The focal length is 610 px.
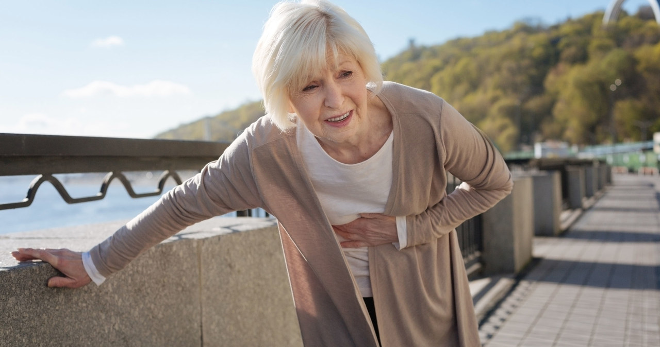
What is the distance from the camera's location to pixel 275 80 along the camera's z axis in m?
1.80

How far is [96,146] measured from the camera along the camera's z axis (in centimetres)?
241

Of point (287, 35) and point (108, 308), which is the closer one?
point (287, 35)

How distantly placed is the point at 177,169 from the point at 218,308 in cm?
75

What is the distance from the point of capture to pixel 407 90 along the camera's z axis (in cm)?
202

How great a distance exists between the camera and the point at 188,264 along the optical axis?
8.54ft

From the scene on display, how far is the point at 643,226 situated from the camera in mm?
11461

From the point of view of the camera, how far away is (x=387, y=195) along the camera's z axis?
2.05 m

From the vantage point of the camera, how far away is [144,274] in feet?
7.82

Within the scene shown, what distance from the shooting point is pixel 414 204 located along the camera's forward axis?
2064 mm

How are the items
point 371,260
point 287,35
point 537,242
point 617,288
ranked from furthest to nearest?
point 537,242 → point 617,288 → point 371,260 → point 287,35

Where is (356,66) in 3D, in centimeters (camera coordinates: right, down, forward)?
(8, -32, 184)

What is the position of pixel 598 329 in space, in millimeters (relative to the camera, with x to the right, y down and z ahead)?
(2068, 1200, 4715)

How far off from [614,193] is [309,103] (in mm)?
22399

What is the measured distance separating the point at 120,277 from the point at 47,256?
0.30 meters

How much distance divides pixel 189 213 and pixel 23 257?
1.82 ft

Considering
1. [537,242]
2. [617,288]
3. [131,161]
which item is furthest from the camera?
[537,242]

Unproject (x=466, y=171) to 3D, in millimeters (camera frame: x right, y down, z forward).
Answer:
(469, -8, 2107)

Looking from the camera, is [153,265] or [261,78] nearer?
[261,78]

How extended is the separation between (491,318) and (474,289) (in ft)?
3.74

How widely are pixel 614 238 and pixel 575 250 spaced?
1.71 metres

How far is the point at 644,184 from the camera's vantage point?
28594mm

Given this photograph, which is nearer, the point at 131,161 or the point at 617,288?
the point at 131,161
